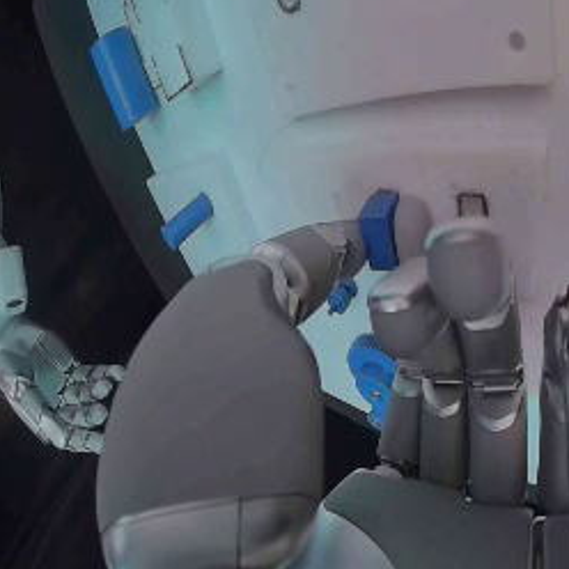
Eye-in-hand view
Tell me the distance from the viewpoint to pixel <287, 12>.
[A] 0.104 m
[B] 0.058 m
A
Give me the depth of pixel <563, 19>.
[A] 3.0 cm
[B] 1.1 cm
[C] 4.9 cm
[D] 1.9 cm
C
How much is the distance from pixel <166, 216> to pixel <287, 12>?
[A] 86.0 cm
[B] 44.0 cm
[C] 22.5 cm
C
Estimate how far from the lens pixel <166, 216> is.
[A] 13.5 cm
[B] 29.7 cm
B
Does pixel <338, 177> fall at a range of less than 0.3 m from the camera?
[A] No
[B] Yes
B
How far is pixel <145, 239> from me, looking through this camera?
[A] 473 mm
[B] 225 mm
A
